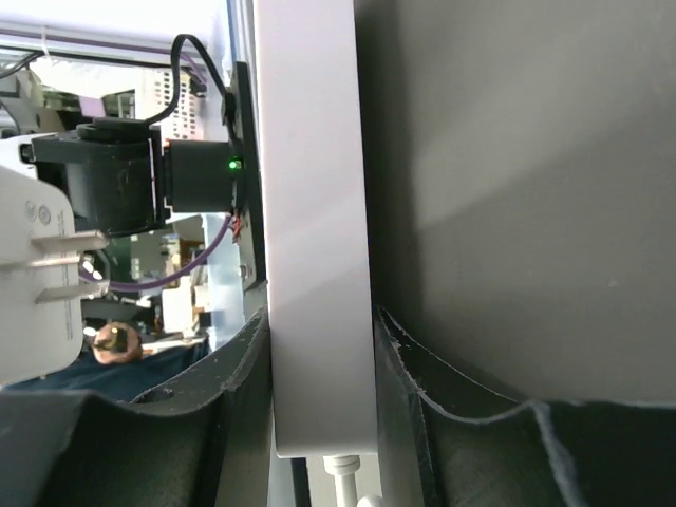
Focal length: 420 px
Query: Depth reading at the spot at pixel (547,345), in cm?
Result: 8.3 centimetres
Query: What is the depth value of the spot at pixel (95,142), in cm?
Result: 29.0 centimetres
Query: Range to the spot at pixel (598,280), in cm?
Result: 7.2 centimetres
